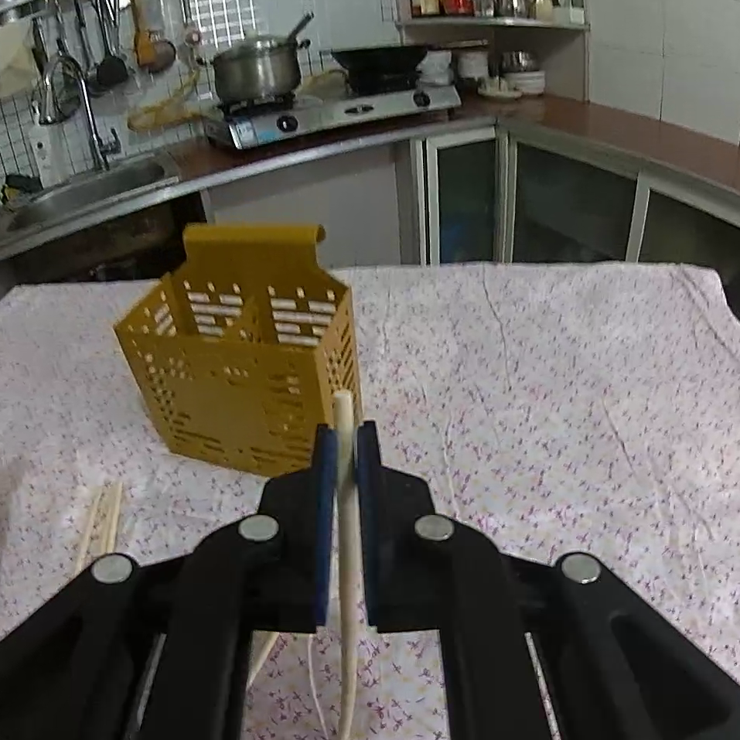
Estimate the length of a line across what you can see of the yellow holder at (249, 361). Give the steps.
True span ≈ 18.5 cm
Opposite edges: (233, 223), (239, 470)
Apparent span = √((239 − 233)² + (470 − 223)²) = 247 px
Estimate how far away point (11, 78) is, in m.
1.013
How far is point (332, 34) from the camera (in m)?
1.551
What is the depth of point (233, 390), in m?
0.299
